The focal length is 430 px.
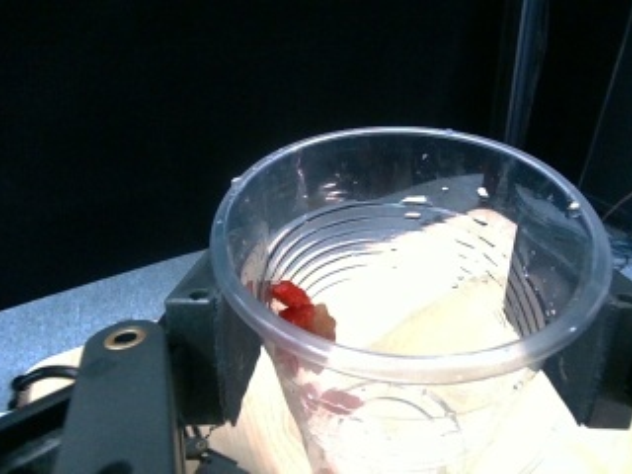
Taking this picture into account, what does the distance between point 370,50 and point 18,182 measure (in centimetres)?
96.4

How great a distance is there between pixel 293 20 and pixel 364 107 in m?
0.326

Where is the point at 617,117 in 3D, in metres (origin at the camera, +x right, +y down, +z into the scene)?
(0.879, -0.350, 1.184)

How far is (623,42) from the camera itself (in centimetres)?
108.7

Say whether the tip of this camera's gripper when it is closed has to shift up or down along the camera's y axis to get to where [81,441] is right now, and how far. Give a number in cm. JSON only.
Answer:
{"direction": "down", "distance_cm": 1.7}

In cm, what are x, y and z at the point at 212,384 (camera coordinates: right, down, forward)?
(-1.8, 2.6, 7.6)

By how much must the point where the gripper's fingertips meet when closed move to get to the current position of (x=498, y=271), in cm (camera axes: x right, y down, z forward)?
(3.5, 0.3, 0.8)

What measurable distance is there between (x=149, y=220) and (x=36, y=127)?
0.344 meters

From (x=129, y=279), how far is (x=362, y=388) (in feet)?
5.168

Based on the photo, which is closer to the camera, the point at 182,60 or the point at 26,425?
the point at 26,425

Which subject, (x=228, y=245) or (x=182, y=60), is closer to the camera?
(x=228, y=245)

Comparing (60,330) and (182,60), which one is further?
(60,330)

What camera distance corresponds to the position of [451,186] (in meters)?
0.125

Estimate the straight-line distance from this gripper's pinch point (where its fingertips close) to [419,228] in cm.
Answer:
3.7

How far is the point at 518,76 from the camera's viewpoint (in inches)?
50.03

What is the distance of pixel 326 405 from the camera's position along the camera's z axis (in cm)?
7.1

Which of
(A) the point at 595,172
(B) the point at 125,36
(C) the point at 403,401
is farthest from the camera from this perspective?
(A) the point at 595,172

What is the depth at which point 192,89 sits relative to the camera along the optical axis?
110.4 centimetres

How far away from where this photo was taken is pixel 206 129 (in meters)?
1.167

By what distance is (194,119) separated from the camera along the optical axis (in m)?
1.142

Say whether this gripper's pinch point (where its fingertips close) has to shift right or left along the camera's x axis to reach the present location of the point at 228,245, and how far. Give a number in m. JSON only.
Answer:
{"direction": "left", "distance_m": 0.033}

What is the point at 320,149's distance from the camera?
116 mm

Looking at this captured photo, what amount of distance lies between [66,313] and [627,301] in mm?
1592

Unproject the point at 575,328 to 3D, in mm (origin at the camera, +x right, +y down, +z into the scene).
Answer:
(39, 14, 61)

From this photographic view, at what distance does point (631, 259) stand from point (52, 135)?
5.689ft

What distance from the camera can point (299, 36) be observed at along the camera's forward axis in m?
1.129

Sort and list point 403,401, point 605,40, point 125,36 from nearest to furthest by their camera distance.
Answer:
point 403,401 < point 125,36 < point 605,40
